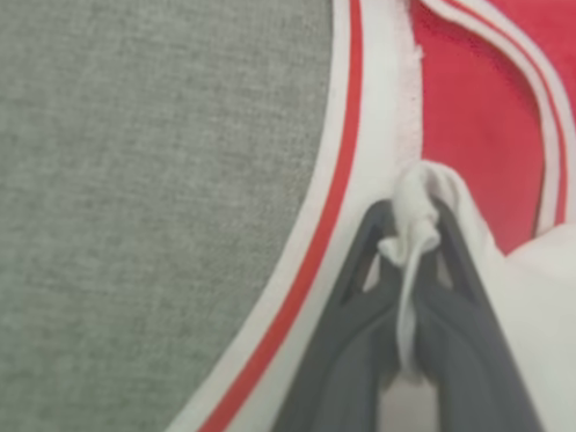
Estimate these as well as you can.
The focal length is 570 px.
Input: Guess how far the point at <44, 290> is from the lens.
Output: 0.11 m
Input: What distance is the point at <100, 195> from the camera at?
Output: 0.12 m
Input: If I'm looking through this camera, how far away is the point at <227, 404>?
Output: 0.11 m
